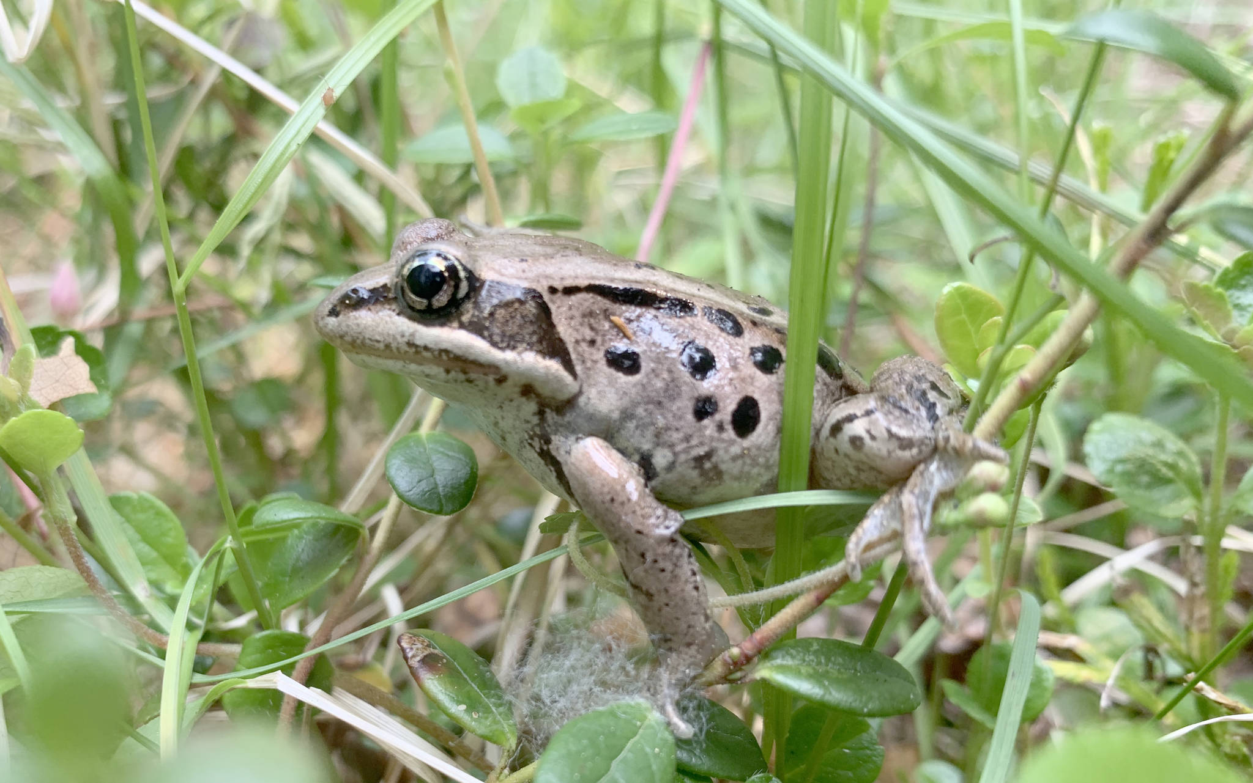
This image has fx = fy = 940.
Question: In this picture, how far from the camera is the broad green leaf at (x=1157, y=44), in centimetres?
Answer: 8.4 cm.

